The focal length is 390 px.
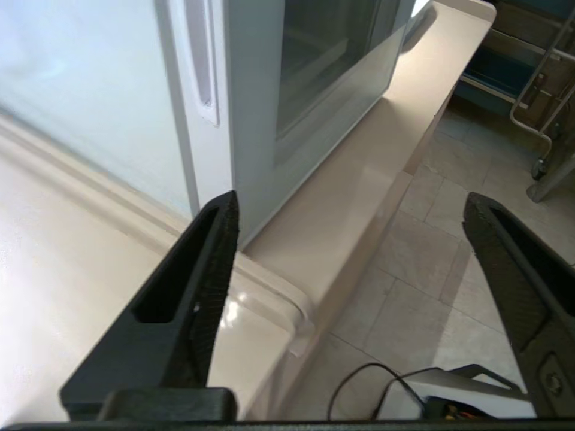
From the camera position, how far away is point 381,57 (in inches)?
20.07

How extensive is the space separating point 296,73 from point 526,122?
6.355 feet

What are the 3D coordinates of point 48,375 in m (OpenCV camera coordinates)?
(-0.195, 0.131, 0.331)

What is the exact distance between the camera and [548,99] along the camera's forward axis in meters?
1.694

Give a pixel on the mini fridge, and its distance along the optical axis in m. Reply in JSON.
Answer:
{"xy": [85, 89], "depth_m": 0.334}

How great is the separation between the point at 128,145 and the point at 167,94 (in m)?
0.103

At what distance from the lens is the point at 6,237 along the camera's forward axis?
16.30 inches

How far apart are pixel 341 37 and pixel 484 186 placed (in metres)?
1.683

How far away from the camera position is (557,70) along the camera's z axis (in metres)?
1.602

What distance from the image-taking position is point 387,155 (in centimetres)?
53.3

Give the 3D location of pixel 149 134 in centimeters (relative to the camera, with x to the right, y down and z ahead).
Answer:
(-11.0, -6.5, 32.4)

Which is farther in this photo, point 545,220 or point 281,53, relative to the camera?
point 545,220

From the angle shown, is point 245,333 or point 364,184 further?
point 364,184

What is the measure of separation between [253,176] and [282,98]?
0.230 feet

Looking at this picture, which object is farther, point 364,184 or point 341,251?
point 364,184

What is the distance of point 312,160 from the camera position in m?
0.461

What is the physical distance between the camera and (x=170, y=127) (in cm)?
30.0

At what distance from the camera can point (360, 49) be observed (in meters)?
0.430
